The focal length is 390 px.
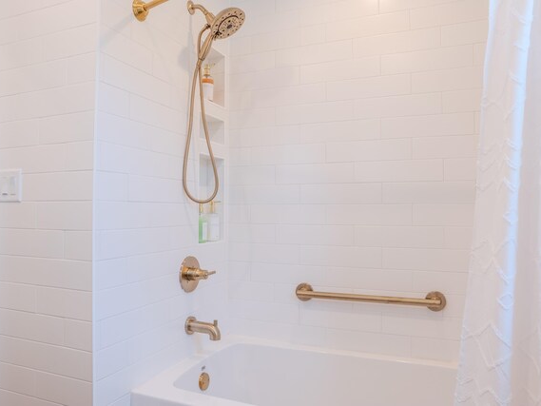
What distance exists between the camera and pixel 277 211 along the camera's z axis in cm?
198

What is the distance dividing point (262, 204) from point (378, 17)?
1041 mm

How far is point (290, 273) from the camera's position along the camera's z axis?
1.95 metres

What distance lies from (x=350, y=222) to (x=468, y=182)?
0.53 metres

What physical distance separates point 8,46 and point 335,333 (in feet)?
5.89

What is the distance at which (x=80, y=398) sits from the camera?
1221 mm

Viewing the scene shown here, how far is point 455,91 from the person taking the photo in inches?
67.4

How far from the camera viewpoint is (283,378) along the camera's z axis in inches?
73.4

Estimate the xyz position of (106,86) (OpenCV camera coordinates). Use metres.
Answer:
(-0.54, -0.39, 1.28)

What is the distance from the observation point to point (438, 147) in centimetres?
173

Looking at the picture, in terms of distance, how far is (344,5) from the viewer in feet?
6.15

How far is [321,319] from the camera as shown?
6.21 ft

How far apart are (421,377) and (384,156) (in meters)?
0.98

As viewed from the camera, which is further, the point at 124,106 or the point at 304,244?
the point at 304,244

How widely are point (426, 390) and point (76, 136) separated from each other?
5.58 feet

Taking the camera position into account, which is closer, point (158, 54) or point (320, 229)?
point (158, 54)

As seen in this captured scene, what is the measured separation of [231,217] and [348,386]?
0.98 meters

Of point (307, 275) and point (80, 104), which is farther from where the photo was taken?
point (307, 275)

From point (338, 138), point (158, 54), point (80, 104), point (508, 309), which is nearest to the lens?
point (508, 309)

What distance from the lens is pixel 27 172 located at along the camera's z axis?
1327 mm

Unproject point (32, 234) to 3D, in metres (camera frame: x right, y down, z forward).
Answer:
(-0.82, 0.11, 1.31)

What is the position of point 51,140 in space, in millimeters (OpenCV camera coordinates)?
(-735, -211, 1287)

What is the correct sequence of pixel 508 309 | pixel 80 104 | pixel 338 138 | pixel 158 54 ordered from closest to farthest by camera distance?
pixel 508 309 → pixel 80 104 → pixel 158 54 → pixel 338 138
